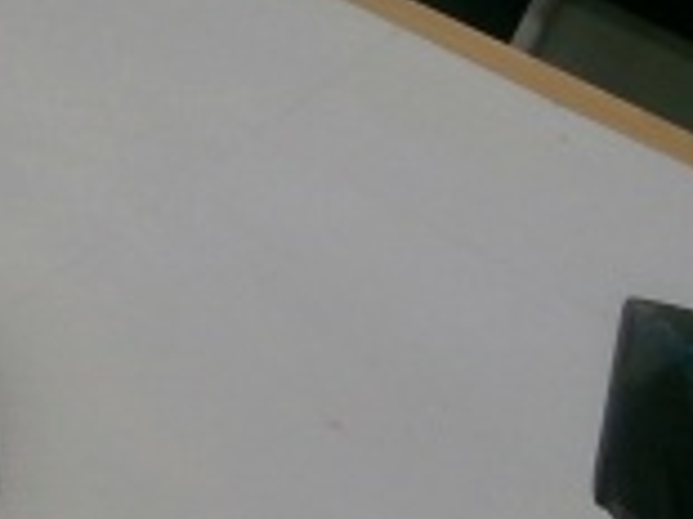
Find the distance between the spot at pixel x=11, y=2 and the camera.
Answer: 36.6cm
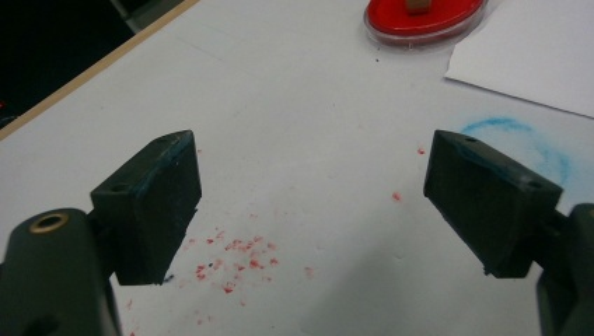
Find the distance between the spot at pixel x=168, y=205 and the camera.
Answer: 8.2cm
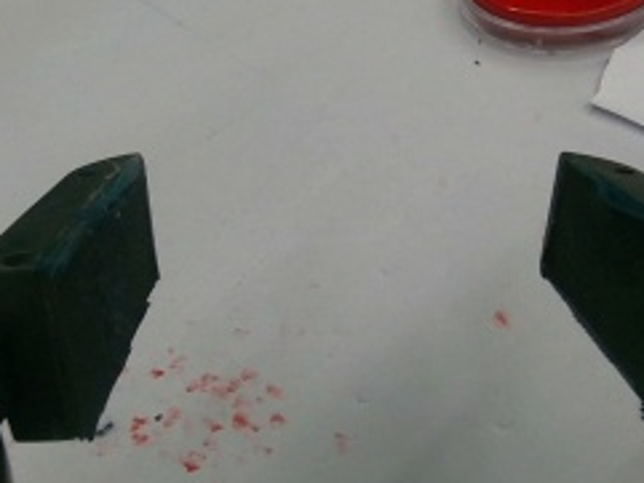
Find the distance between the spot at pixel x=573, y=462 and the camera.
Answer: 13.2cm
